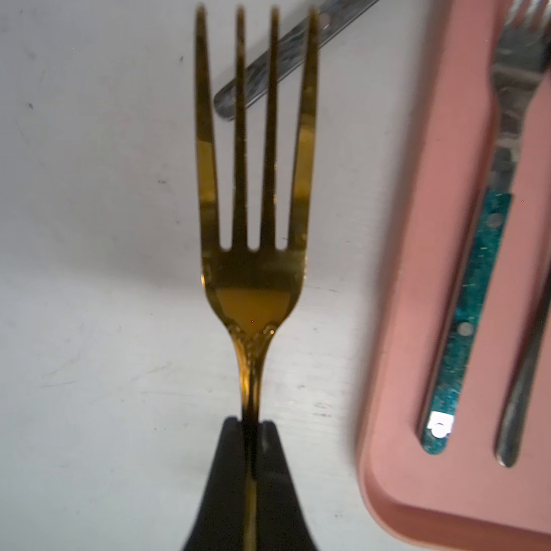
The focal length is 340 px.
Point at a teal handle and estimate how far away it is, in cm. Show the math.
Pixel: (464, 321)
Opposite edges: (428, 452), (502, 192)
Span in pixels = √((502 - 428)² + (452 - 192)²) = 270 px
Physical span ≈ 11.5 cm
Distance = focal length × physical span / span in pixels = 340 × 11.5 / 270 = 14.5 cm
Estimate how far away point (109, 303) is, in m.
0.164
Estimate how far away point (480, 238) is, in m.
0.146
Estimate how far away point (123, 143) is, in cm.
15.8
